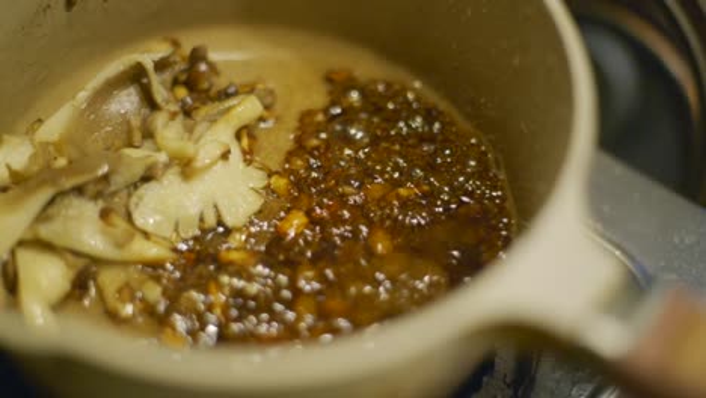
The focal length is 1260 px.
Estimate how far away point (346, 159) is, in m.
0.402
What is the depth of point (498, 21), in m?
0.394
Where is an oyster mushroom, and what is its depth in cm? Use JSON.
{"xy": [95, 232], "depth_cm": 36.4}
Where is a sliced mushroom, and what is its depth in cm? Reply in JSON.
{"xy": [103, 109], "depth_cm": 40.9}
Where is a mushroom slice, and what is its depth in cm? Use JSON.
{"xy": [83, 97], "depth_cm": 40.6}
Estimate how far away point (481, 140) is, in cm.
41.3
